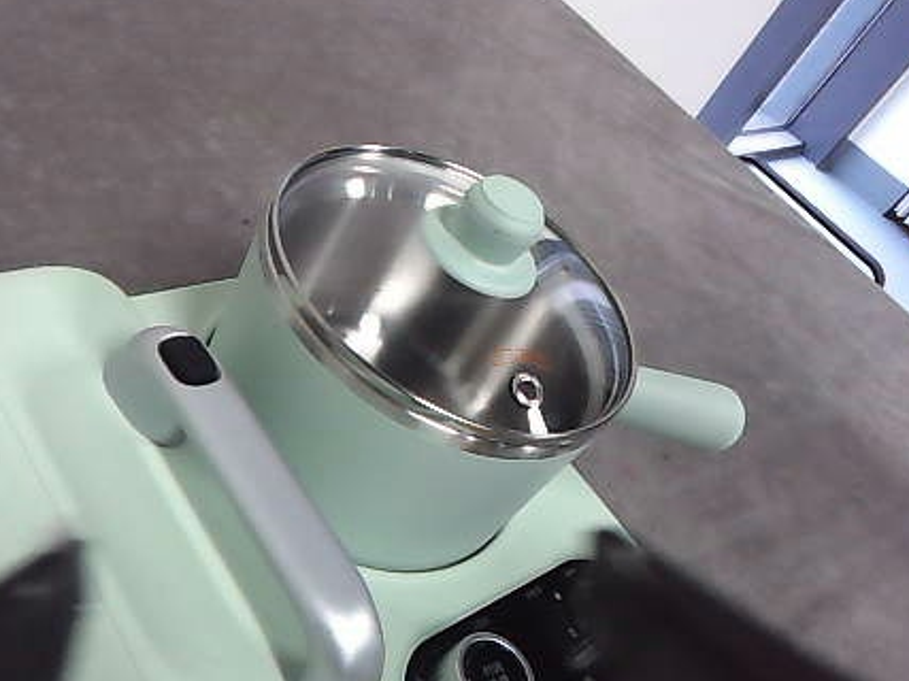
Measure the lid for me, longest side. ~15 cm
What depth would a depth sensor at the camera report for the silver bar handle at pixel (164, 379)? ~32 cm
